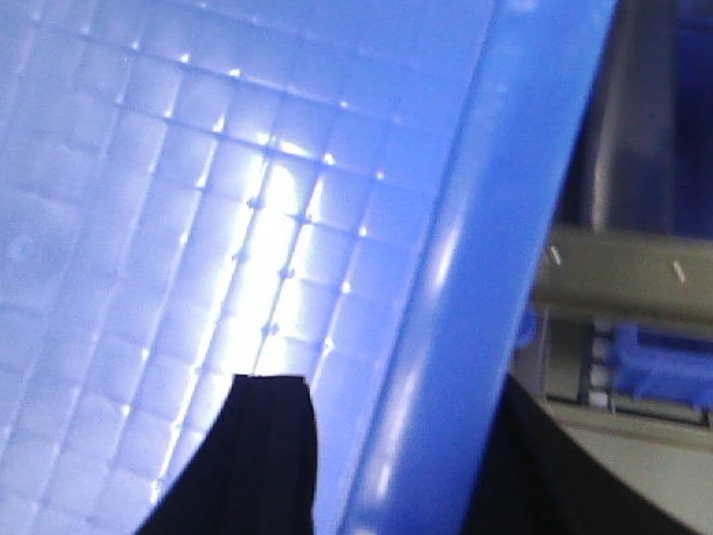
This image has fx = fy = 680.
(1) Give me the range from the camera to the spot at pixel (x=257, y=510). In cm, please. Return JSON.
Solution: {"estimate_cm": 7.8}
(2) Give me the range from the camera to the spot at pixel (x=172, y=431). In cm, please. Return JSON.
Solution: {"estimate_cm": 26.3}
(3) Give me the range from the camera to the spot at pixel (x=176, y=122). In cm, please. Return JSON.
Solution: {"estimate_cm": 25.6}
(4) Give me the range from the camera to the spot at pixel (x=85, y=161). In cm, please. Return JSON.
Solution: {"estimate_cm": 25.7}
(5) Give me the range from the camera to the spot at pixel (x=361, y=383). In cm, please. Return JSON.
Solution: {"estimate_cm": 26.5}
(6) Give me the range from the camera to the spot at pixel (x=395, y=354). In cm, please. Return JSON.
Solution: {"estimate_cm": 9.9}
